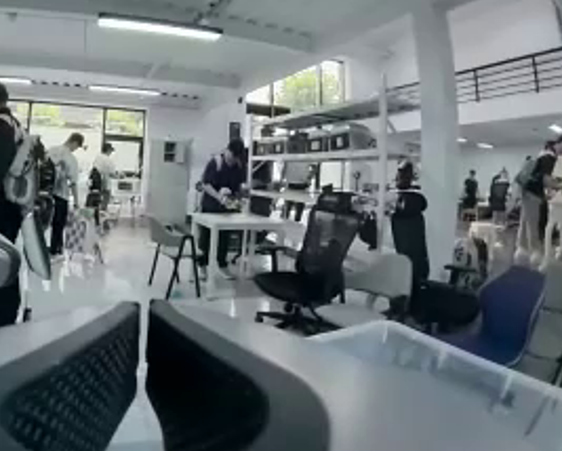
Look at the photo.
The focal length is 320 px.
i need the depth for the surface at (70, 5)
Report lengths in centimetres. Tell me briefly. Somewhere near 197 centimetres.
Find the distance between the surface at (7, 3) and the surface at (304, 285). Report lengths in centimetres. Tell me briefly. ~353 centimetres
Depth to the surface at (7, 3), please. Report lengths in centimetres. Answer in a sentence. The surface at (7, 3) sits about 163 centimetres away.
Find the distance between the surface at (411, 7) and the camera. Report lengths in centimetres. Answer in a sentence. I'd say 243 centimetres.
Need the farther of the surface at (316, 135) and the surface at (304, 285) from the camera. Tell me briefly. The surface at (316, 135).
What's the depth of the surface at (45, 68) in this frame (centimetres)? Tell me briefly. 306 centimetres from the camera.
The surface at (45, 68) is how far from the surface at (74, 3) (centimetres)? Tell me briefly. Somewhere around 168 centimetres.
